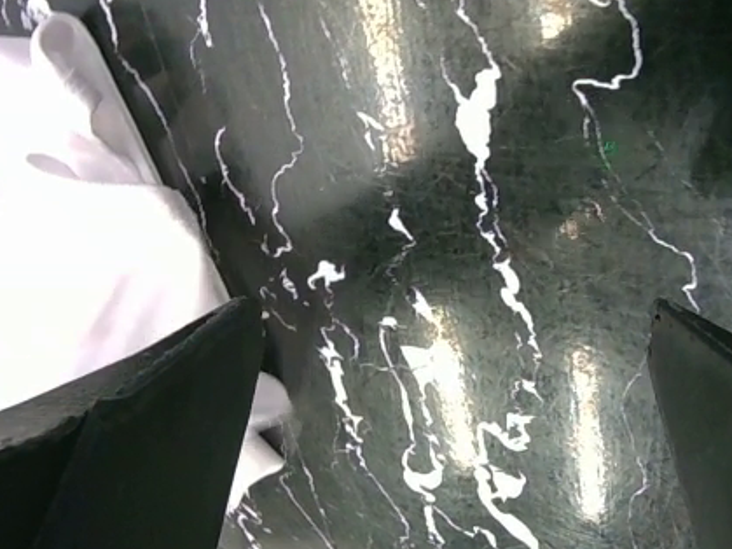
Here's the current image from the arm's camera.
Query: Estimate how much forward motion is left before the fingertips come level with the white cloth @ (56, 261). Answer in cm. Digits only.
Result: 11
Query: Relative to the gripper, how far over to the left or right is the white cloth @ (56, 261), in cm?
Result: left 18
